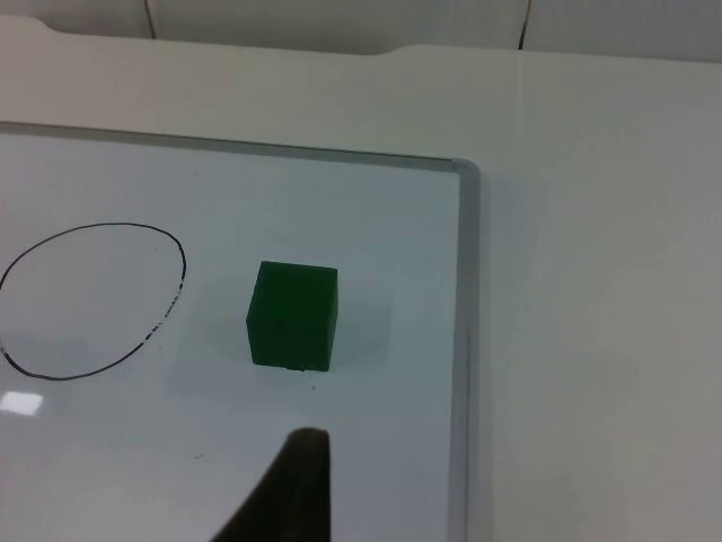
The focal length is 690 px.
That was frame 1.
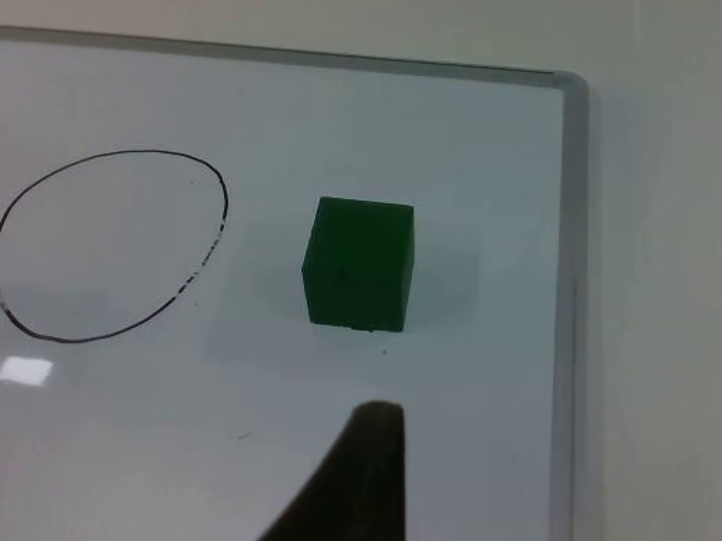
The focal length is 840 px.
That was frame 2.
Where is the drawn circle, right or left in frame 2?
left
